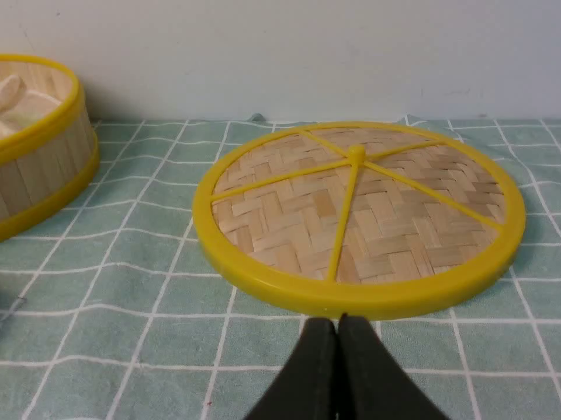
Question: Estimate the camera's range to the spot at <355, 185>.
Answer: The camera sees the spot at <355, 185> at a depth of 39.2 centimetres.

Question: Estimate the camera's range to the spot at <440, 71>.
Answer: The camera sees the spot at <440, 71> at a depth of 52.7 centimetres.

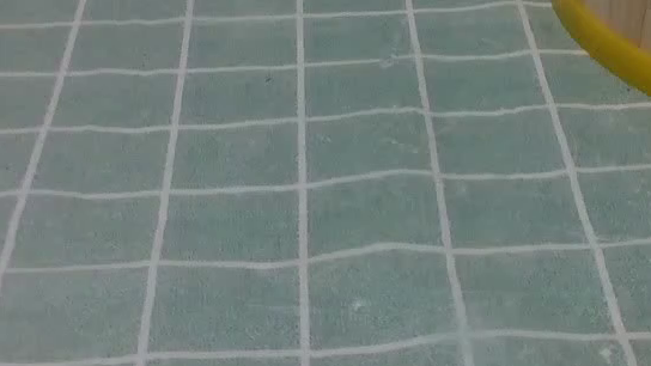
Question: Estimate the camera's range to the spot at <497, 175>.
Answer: The camera sees the spot at <497, 175> at a depth of 37.5 centimetres.

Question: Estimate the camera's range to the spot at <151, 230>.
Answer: The camera sees the spot at <151, 230> at a depth of 36.0 centimetres.

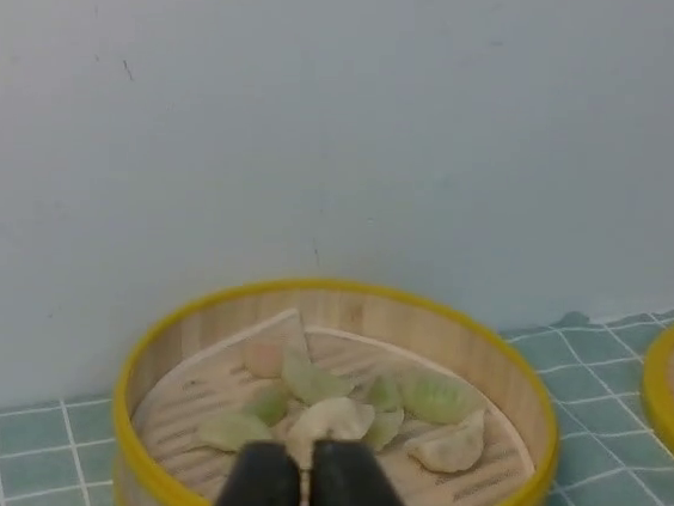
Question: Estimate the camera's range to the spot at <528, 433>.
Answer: The camera sees the spot at <528, 433> at a depth of 64.2 centimetres.

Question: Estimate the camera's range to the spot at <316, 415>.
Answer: The camera sees the spot at <316, 415> at a depth of 61.5 centimetres.

